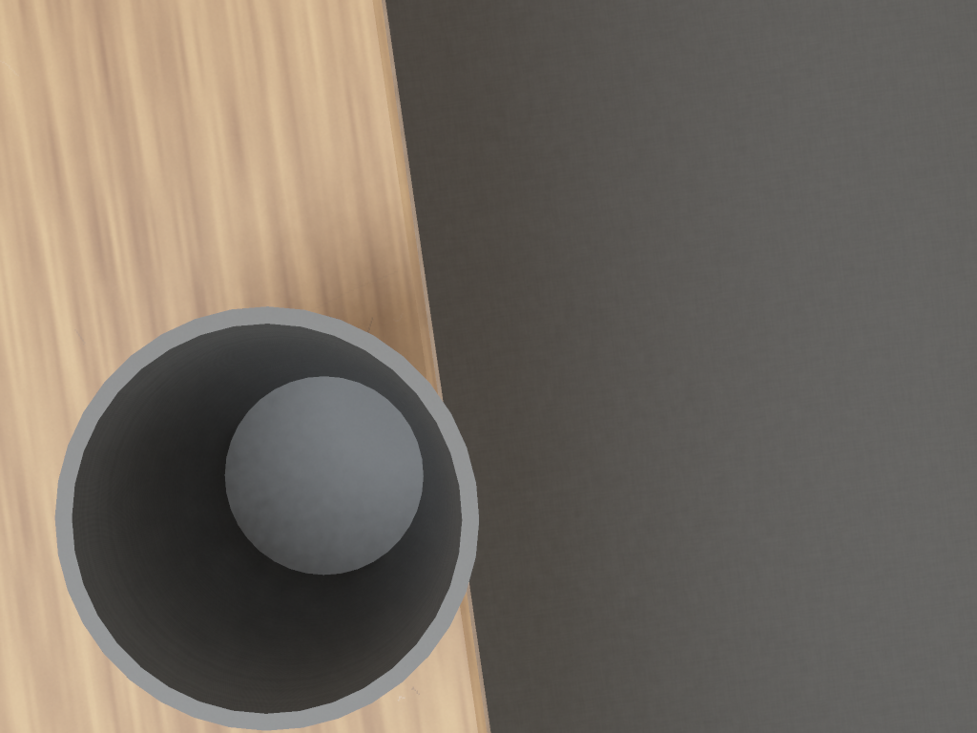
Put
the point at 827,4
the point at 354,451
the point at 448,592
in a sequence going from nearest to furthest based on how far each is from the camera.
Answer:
the point at 448,592
the point at 354,451
the point at 827,4

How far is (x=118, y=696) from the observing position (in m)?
0.434

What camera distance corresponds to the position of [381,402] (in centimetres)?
42.9

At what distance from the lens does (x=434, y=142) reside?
3.733 feet

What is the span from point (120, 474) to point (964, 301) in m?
0.870

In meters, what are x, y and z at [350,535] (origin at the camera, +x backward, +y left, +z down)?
(-0.429, 0.032, 0.040)

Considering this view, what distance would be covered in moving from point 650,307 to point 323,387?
0.724 meters

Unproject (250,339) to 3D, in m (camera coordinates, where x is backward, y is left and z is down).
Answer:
(-0.344, 0.045, -0.005)

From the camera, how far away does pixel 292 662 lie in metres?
0.356

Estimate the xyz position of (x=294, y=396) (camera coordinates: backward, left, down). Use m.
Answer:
(-0.429, 0.045, 0.007)

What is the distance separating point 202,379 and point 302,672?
0.062 meters

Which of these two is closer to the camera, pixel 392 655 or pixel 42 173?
pixel 392 655

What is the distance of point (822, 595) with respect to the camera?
1.140 meters

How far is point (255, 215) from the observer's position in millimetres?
432

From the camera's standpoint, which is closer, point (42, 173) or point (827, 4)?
point (42, 173)

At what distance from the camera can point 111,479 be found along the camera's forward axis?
0.344m

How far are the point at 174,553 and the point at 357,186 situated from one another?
0.338ft

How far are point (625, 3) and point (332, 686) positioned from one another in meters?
0.858

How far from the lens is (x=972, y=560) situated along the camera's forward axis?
1.139m

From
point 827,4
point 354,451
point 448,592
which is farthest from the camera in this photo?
point 827,4

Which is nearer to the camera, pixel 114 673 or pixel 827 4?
pixel 114 673

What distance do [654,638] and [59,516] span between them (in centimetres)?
84.8

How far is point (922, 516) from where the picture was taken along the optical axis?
1139 mm
